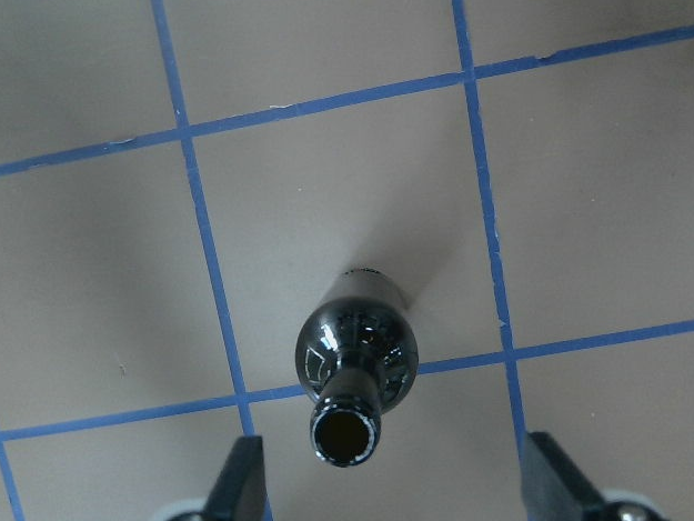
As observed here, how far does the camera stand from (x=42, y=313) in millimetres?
467

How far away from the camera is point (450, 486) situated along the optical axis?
46.4 centimetres

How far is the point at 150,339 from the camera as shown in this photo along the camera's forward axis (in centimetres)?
46.4

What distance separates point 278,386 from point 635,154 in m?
0.36

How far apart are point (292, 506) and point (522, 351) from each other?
25.4 centimetres

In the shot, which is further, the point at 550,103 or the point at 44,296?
the point at 44,296

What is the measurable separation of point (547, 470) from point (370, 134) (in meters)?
0.34

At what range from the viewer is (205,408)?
0.47 meters

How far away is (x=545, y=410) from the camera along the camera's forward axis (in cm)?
44.8

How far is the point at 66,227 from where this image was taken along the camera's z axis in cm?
45.5

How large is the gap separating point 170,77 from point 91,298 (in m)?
0.21

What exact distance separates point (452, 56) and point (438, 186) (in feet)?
0.34

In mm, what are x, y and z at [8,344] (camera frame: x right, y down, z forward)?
(-310, 77, 473)

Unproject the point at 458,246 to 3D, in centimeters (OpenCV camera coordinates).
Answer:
(9.4, -1.2, 43.4)

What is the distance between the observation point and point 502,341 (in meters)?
0.44

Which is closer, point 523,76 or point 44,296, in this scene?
point 523,76

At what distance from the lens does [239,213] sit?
0.44m

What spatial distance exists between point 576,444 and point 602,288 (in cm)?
14.2

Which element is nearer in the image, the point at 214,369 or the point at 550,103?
the point at 550,103

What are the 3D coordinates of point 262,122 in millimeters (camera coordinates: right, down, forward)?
(-71, -115, 431)

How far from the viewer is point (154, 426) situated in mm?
475
